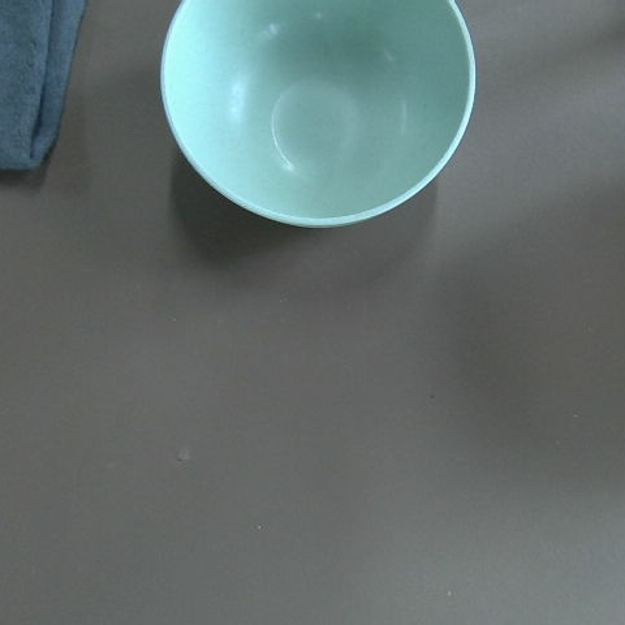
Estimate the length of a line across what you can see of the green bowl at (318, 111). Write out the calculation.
Physical size ≈ 12.8 cm
Opposite edges: (167, 113), (469, 113)
Apparent size = 469 - 167 = 302 px
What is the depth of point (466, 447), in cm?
29.7
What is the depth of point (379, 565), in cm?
28.9
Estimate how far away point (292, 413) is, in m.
0.296
